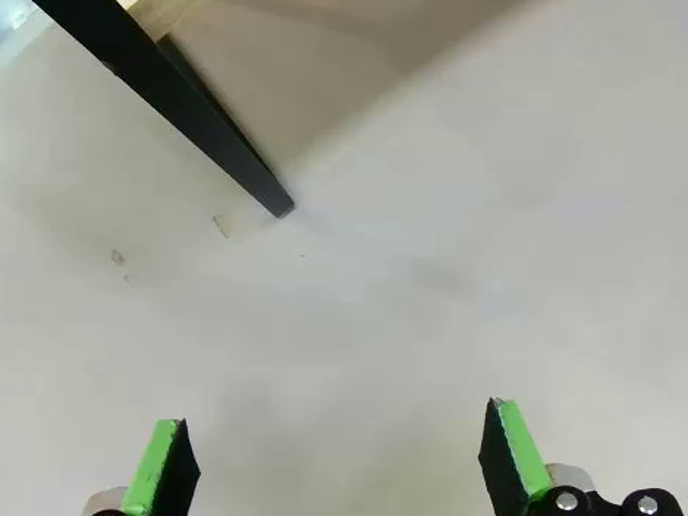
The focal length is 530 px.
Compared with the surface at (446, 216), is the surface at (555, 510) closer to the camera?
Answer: Yes.
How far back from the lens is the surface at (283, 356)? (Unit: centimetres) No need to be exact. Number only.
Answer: 25
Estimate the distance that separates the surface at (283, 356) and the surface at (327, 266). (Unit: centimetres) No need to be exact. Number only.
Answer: 5
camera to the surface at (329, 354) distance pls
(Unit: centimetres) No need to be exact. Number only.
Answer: 24
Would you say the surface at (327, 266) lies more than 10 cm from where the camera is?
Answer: Yes.
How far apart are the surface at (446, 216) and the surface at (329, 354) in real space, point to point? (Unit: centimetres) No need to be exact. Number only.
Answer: 8
